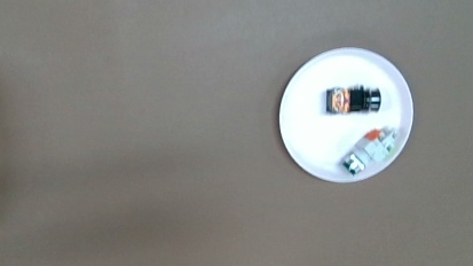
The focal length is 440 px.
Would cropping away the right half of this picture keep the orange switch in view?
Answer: No
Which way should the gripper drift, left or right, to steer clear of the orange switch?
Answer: Left
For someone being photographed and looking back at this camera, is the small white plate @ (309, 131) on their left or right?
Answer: Left
